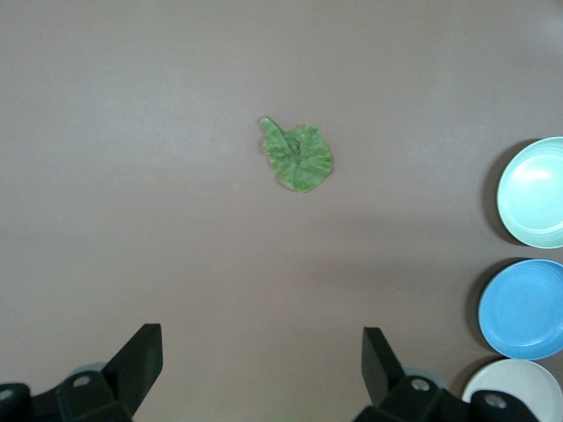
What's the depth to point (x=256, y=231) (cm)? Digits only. 62.3
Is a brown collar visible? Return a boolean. False
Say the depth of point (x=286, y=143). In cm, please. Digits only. 59.4
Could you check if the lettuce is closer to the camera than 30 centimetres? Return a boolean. False
